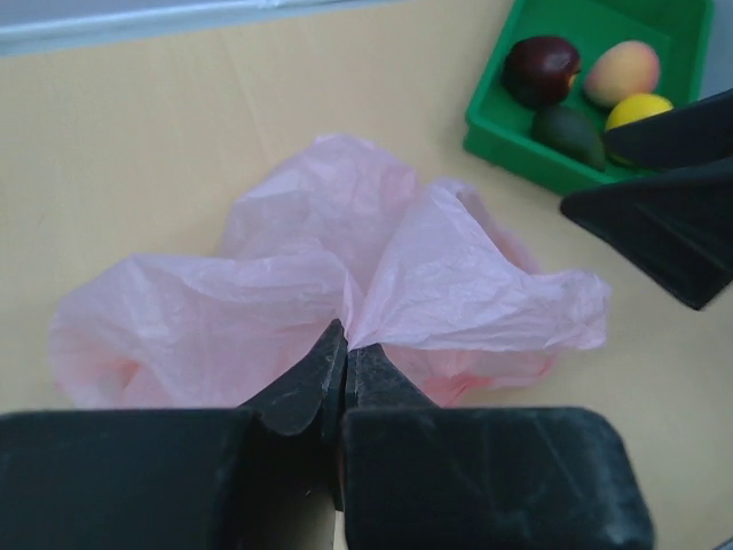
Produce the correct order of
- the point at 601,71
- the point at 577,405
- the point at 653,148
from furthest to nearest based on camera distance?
1. the point at 601,71
2. the point at 577,405
3. the point at 653,148

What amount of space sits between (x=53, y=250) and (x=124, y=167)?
0.103 metres

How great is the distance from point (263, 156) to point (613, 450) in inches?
18.90

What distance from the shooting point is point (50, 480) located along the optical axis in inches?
1.19

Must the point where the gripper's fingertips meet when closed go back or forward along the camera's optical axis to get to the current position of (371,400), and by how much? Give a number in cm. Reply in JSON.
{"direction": "back", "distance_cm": 6.8}

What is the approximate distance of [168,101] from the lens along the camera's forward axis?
18.73 inches

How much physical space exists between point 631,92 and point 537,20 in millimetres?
183

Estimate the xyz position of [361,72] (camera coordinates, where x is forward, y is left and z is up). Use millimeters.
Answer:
(530, 10, 248)

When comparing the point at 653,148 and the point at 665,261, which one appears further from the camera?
the point at 653,148

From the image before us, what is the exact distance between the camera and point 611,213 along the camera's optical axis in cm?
21.1

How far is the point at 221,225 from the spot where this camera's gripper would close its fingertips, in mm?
329

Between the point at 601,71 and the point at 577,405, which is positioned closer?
the point at 577,405

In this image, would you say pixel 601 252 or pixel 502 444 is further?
pixel 601 252

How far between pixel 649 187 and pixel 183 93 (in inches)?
18.23

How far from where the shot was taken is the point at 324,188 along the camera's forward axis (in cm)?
38.4

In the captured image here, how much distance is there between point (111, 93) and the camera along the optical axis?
0.468 meters

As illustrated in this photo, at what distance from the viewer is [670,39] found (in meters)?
0.616

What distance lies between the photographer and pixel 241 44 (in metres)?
0.517

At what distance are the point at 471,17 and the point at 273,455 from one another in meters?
0.676

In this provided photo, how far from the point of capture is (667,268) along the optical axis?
20.7cm

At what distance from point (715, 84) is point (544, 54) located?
29.5cm

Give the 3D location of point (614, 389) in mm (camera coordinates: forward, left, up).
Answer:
(448, -247, -108)

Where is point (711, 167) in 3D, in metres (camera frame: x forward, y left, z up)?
(0.180, -0.139, 0.046)

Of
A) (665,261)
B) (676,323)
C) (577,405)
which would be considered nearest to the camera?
(665,261)

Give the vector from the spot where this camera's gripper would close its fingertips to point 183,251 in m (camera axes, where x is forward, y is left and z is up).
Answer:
(0.275, 0.171, 0.045)

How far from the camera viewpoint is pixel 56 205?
419 mm

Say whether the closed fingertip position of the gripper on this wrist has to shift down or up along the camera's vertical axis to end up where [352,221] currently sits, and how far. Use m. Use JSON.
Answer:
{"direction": "up", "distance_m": 0.067}
